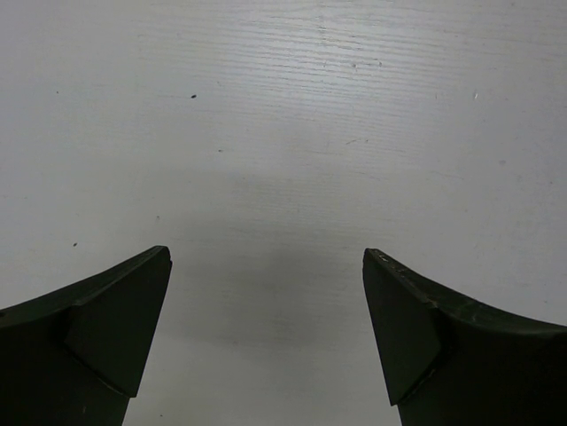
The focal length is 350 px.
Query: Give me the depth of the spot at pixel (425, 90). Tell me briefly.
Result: The camera is separated from the spot at pixel (425, 90) by 0.251 m.
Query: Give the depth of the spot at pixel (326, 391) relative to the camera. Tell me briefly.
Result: Measured from the camera, the spot at pixel (326, 391) is 0.305 m away.
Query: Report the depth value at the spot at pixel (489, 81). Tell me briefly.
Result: Seen from the camera, the spot at pixel (489, 81) lies at a depth of 0.247 m.
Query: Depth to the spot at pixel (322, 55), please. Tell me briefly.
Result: The distance between the lens and the spot at pixel (322, 55) is 0.249 m.
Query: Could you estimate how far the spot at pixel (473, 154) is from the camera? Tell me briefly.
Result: In camera coordinates, the spot at pixel (473, 154) has a depth of 0.258 m.
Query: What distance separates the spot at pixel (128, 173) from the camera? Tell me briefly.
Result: The spot at pixel (128, 173) appears at a camera distance of 0.273 m.
